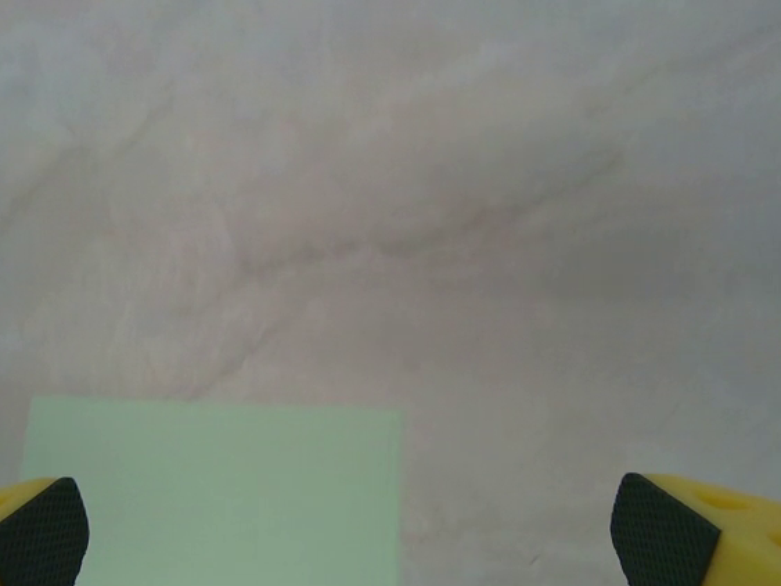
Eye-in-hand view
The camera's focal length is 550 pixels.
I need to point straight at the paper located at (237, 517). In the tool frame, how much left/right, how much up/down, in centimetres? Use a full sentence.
To line the gripper up with the paper located at (237, 517) in its own frame, it should move 4.2 centimetres left and 10.0 centimetres down.
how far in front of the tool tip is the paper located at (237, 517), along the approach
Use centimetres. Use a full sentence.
For the fingertips to be even with the paper located at (237, 517), the arm must advance 8.6 centimetres.
